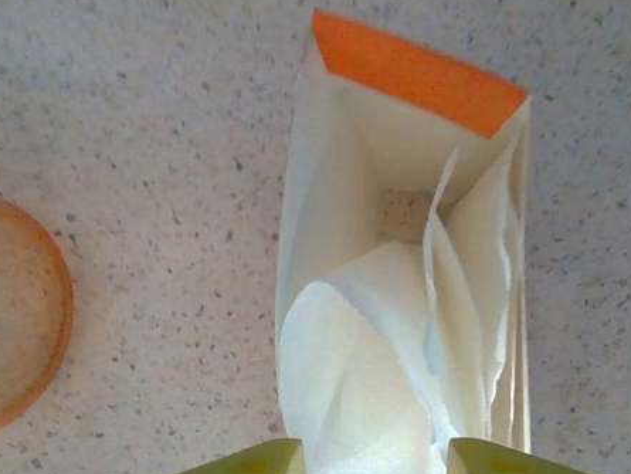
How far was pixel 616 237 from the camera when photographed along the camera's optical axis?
9.27 inches

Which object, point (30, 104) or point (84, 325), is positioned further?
point (30, 104)

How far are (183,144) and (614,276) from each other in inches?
7.95

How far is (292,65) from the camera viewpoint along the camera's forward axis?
263mm

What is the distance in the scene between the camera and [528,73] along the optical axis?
253mm

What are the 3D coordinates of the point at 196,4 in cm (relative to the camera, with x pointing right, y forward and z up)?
(-5.6, 27.3, 11.0)

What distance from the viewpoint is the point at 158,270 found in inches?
9.87

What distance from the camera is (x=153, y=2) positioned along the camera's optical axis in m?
0.275

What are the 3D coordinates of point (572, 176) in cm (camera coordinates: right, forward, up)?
(11.6, 24.2, 2.7)

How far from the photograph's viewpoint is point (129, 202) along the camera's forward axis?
258 millimetres

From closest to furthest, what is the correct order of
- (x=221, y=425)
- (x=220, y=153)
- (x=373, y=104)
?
1. (x=373, y=104)
2. (x=221, y=425)
3. (x=220, y=153)

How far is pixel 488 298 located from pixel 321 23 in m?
0.074

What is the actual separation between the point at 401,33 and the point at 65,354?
0.209 meters

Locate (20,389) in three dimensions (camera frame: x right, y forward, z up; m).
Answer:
(-0.125, 0.245, -0.065)

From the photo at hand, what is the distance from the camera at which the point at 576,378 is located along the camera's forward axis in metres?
0.226

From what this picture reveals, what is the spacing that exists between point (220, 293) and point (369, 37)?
150 mm

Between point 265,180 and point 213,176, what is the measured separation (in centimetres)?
2.4

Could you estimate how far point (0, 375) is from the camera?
0.247m

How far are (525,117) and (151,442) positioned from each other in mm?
200

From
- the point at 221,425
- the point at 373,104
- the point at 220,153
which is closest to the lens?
the point at 373,104

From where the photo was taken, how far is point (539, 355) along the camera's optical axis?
22.9 cm

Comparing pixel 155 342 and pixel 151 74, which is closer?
pixel 155 342

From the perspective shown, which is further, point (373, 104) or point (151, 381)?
point (151, 381)
